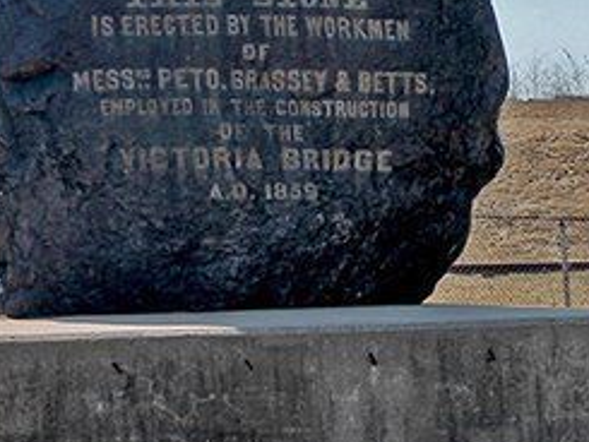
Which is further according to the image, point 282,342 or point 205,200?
point 205,200

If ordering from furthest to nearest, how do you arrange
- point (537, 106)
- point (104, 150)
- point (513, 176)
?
point (537, 106), point (513, 176), point (104, 150)

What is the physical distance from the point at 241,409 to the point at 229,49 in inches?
99.6

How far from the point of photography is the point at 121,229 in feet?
33.6

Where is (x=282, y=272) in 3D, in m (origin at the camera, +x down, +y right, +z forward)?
(0.26, -0.06, 10.45)

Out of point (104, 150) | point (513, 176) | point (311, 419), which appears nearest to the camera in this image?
point (311, 419)

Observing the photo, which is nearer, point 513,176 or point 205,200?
point 205,200

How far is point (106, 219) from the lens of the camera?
403 inches

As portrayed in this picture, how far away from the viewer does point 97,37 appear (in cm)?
1038

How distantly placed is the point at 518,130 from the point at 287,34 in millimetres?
41210

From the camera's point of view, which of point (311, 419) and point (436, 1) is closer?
point (311, 419)

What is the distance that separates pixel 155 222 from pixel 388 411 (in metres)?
2.02

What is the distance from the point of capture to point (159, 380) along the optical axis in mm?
8575

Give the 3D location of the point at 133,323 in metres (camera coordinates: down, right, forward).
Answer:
(0.45, -0.71, 9.28)

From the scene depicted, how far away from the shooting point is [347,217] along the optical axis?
10.6 meters

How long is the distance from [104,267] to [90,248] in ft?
0.38

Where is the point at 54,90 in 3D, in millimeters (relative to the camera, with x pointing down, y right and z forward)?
(-643, -1177, 10301)

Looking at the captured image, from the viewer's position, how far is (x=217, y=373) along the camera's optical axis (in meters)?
8.64

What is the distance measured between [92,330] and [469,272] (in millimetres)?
20806

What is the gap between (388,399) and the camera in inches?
346

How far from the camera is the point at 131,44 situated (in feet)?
34.2

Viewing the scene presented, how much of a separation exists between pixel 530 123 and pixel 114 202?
1695 inches

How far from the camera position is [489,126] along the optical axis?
10.8 metres
